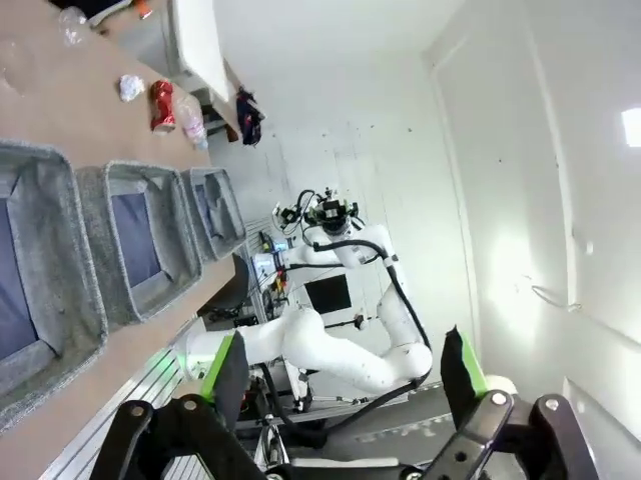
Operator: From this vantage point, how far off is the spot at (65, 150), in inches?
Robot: Looks like 16.2 inches.
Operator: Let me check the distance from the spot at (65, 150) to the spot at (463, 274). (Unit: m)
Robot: 3.659 metres
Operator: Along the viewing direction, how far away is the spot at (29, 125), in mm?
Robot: Roughly 333 millimetres from the viewpoint.
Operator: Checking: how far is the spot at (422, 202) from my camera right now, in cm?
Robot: 350.6 centimetres or so.
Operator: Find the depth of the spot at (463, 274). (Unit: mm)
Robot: Roughly 3564 millimetres from the viewpoint.
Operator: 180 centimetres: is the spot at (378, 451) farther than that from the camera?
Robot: Yes.
